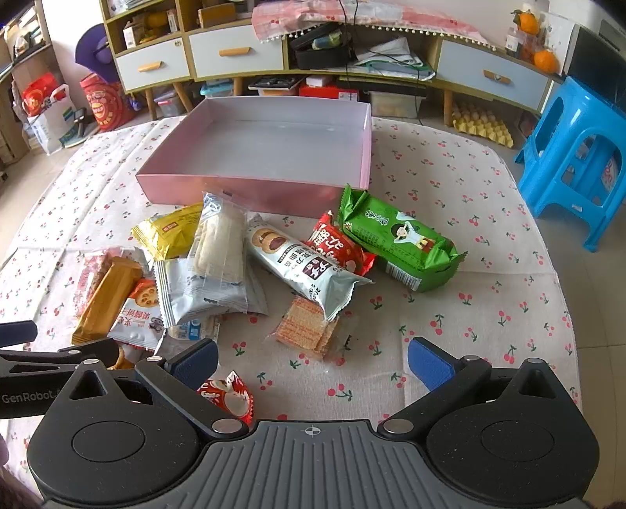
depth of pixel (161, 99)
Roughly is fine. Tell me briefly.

102 centimetres or so.

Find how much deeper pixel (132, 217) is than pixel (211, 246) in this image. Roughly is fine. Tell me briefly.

Looks like 8 centimetres.

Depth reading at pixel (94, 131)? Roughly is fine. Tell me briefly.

Approximately 112 centimetres.

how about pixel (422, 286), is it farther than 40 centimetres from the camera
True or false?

false

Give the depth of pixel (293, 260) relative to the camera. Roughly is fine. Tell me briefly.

About 22 centimetres.

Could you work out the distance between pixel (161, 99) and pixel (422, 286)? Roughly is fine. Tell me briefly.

Approximately 135 centimetres.

